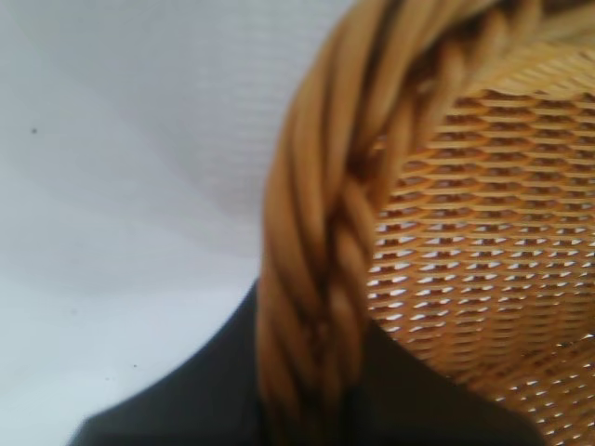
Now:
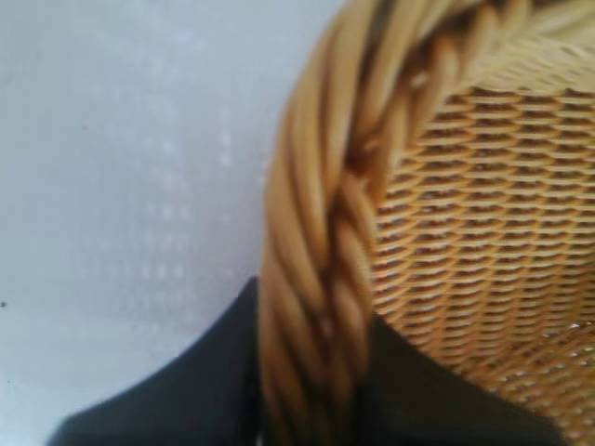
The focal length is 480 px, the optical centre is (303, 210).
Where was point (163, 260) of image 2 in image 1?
[162, 158]
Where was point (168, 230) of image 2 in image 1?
[175, 134]
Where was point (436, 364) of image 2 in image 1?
on the gripper
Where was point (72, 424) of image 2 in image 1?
on the gripper
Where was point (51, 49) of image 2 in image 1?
out of view
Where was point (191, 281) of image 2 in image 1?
[178, 185]
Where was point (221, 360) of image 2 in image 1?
on the gripper
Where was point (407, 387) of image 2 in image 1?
on the gripper
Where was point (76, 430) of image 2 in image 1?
on the gripper
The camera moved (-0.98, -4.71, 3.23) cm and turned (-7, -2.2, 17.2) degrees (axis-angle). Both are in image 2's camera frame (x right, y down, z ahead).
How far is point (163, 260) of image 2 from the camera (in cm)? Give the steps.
In image 1: (162, 158)
Lens distortion: small
With the camera's turn undone = (162, 158) rotated by (7, 2.2, -17.2) degrees = (162, 141)
Shift in y = 141 - 260 = -119 px
Pixels from centre = 141 - 210 = -69 px
Depth = (focal length × move down - pixels from centre × move ahead) / shift = (480 × (-4.71) - (-69) × 3.23) / (-119) = (-2260.8 - (-222.87)) / (-119) = -2037.93 / (-119) = 17.1 cm
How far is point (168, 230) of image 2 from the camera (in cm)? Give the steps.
In image 1: (175, 134)
Lens distortion: small
With the camera's turn undone = (175, 134) rotated by (7, 2.2, -17.2) degrees = (166, 114)
Shift in y = 114 - 230 = -116 px
Pixels from centre = 114 - 210 = -96 px
Depth = (focal length × move down - pixels from centre × move ahead) / shift = (480 × (-4.71) - (-96) × 3.23) / (-116) = (-2260.8 - (-310.08)) / (-116) = -1950.72 / (-116) = 16.8 cm
